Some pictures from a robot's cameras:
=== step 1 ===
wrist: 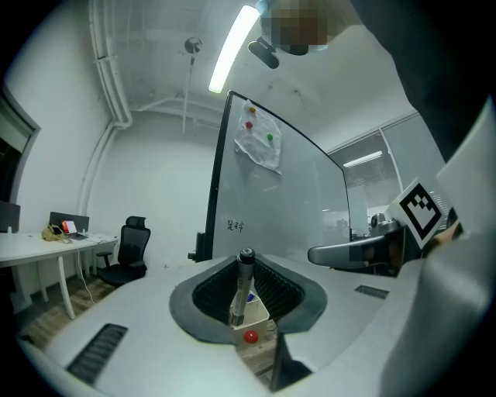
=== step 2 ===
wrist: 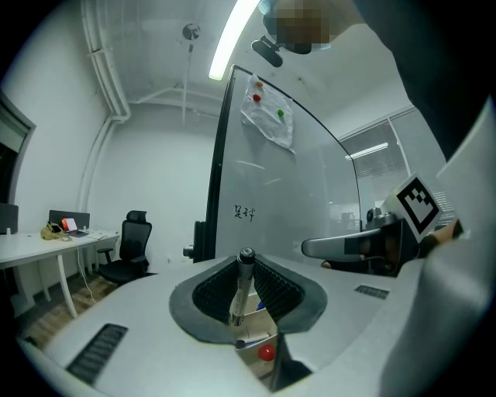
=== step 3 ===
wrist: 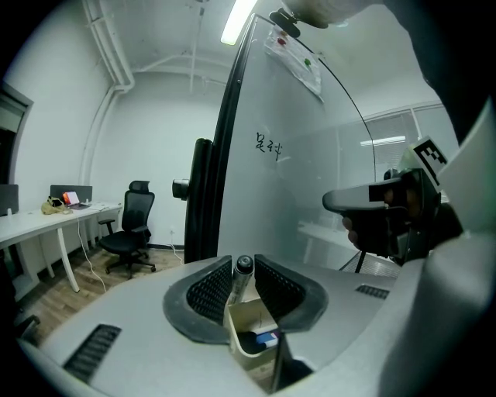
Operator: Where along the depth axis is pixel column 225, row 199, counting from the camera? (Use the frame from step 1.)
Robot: 30 centimeters
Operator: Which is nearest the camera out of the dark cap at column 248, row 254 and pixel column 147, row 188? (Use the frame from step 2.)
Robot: The dark cap at column 248, row 254
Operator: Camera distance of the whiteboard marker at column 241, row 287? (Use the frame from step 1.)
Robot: 10 centimeters
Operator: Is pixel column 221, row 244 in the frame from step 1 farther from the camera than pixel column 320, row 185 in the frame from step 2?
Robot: No
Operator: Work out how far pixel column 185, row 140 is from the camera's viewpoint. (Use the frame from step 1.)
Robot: 210 centimeters
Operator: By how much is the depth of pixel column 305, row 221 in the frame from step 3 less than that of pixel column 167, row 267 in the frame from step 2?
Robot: 130 centimeters
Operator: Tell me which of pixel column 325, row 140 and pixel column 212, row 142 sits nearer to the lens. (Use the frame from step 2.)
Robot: Pixel column 325, row 140
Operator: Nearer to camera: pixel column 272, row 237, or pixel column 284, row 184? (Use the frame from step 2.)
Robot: Pixel column 272, row 237
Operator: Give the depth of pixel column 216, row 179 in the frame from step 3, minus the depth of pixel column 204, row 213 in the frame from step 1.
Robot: -192 centimeters
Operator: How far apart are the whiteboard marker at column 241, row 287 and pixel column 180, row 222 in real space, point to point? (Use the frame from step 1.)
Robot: 207 centimeters
